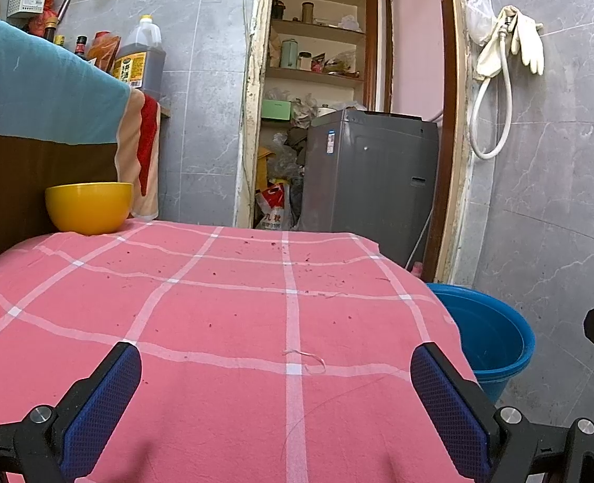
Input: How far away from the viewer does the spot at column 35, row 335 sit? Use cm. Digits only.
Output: 15.1
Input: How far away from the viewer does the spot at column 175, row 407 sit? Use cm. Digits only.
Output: 13.4
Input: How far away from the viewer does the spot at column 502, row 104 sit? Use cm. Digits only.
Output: 85.0
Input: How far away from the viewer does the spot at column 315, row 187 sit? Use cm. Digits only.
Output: 151.7
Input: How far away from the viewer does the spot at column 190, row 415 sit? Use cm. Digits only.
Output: 13.1
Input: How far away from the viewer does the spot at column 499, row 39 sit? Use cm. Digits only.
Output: 69.7
